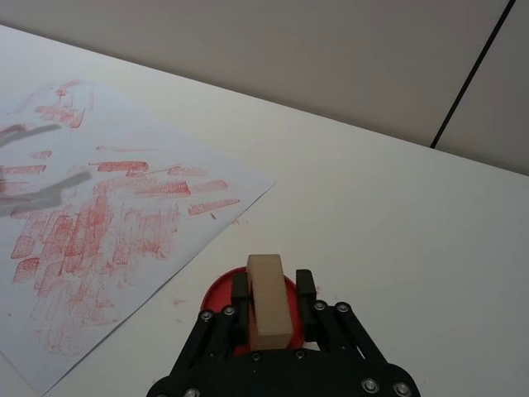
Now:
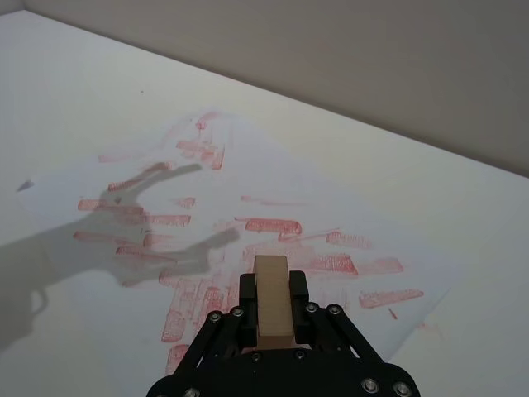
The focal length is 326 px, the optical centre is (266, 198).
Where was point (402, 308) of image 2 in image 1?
[222, 212]
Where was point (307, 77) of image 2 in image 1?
[164, 46]
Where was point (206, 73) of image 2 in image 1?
[70, 46]
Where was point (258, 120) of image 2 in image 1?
[119, 85]
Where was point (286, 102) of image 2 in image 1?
[147, 69]
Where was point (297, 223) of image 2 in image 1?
[144, 163]
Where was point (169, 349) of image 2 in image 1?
[18, 263]
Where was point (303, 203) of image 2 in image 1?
[152, 148]
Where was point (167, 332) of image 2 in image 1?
[16, 251]
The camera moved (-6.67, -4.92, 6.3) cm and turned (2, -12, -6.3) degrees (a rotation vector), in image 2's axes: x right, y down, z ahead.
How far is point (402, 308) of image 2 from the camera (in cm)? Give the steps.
In image 1: (222, 212)
Lens distortion: small
Corrected for the turn = (222, 212) rotated by (-2, 12, 6.3) degrees = (289, 222)
Parallax in x = 289 - 402 = -113 px
Pixels from centre = 289 - 266 = 23 px
Depth = (focal length * move right - pixels from centre * move ahead) / parallax = (326 * (-6.67) - 23 * 6.3) / (-113) = (-2174.42 - 144.9) / (-113) = -2319.32 / (-113) = 20.5 cm
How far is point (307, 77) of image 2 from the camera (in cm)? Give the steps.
In image 1: (164, 46)
Lens distortion: small
Corrected for the turn = (164, 46) rotated by (-2, 12, 6.3) degrees = (252, 59)
Parallax in x = 252 - 307 = -55 px
Pixels from centre = 252 - 266 = -14 px
Depth = (focal length * move right - pixels from centre * move ahead) / parallax = (326 * (-6.67) - (-14) * 6.3) / (-55) = (-2174.42 - (-88.2)) / (-55) = -2086.22 / (-55) = 37.9 cm
